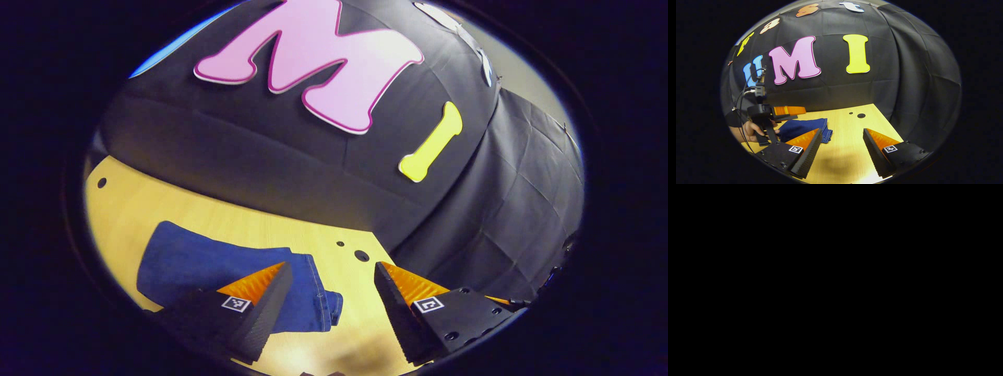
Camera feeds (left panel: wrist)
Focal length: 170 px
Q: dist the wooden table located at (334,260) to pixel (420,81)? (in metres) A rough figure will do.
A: They're about 0.57 m apart.
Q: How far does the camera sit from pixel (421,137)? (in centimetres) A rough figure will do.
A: 36 cm.
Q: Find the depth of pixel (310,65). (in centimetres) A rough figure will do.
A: Pixel (310,65) sits about 19 cm away.
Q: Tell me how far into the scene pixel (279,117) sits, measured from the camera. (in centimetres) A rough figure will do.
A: About 26 cm.
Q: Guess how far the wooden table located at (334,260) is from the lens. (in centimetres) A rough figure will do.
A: 43 cm, roughly.
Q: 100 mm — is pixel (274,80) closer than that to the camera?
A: nope
